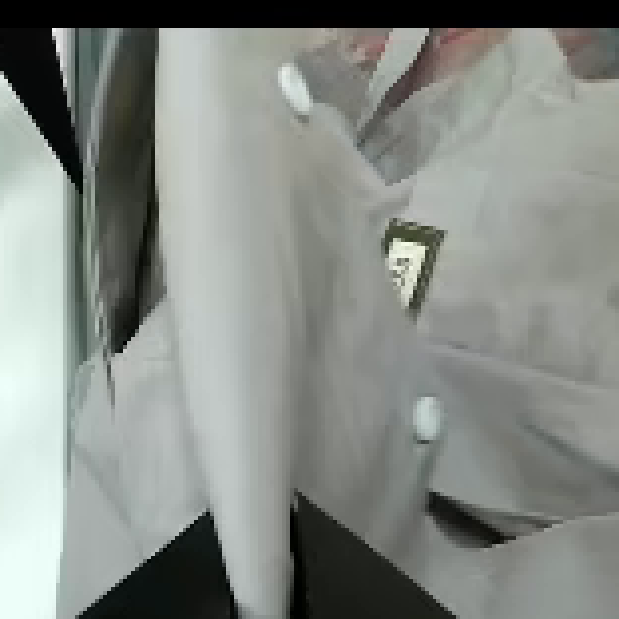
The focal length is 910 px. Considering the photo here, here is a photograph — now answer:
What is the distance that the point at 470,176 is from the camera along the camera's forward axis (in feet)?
1.39

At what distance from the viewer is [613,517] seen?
0.29m

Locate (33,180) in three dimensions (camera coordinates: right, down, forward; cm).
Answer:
(-19.8, -9.3, 66.0)

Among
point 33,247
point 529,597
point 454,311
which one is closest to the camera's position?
point 529,597

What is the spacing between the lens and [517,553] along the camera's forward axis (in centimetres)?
30.3

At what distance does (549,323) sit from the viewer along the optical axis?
37.7 cm

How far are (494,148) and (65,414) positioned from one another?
0.26m

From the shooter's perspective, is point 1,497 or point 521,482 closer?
point 521,482

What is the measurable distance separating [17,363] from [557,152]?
1.057ft

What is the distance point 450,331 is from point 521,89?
13.3 cm

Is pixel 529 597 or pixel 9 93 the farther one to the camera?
pixel 9 93

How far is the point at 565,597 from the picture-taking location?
11.04 inches

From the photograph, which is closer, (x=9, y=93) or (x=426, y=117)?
(x=426, y=117)

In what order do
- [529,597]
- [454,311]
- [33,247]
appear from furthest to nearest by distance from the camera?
[33,247] → [454,311] → [529,597]

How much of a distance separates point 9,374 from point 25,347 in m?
0.02

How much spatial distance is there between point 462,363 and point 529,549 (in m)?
0.09

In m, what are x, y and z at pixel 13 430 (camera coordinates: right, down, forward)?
(-0.165, 0.067, 0.498)

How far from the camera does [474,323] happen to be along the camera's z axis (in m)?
0.39

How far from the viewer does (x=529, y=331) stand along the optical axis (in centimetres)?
37.8

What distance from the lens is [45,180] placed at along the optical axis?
25.65 inches

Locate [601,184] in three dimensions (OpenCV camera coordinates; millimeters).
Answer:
(123, -52, 400)

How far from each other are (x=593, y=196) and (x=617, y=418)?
0.11 meters

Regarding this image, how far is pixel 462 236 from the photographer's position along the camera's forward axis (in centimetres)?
41.0
